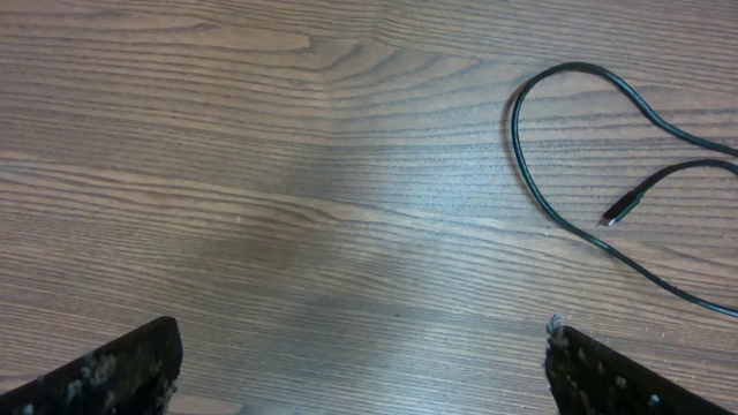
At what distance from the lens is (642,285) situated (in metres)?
0.28

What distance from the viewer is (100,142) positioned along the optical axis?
287 mm

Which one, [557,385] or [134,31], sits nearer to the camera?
[557,385]

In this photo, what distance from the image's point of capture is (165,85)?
0.29 metres

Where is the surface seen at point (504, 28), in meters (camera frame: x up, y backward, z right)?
(0.137, -0.284, 0.102)

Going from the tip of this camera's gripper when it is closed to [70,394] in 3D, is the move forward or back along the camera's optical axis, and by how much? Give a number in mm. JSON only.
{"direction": "back", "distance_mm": 35}

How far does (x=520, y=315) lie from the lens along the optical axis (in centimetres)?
28.0

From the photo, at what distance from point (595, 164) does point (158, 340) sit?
301mm

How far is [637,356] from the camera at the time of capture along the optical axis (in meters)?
0.28

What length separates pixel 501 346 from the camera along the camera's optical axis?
0.28m

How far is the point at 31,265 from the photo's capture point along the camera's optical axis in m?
0.29

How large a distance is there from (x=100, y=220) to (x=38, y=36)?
15.2cm

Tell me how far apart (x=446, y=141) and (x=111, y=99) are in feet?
0.85

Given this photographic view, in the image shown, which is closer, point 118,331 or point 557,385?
point 557,385

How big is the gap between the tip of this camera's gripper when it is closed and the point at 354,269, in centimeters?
18.8

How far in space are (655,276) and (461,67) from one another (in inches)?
8.43

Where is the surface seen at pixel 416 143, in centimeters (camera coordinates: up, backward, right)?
(4.9, -28.3, 3.5)

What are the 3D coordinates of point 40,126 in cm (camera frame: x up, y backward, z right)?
(6.4, -28.7, -25.5)

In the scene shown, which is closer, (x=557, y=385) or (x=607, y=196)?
(x=557, y=385)

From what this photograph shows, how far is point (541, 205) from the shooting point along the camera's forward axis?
0.28 meters

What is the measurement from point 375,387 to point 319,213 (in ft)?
0.45

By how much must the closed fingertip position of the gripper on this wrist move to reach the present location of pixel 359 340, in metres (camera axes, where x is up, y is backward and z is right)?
(-0.066, -0.187, -0.007)

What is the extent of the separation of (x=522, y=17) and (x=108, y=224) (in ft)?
1.16

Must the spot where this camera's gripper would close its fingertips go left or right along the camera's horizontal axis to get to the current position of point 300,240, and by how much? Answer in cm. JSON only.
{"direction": "left", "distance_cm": 5.2}

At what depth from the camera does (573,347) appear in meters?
0.09
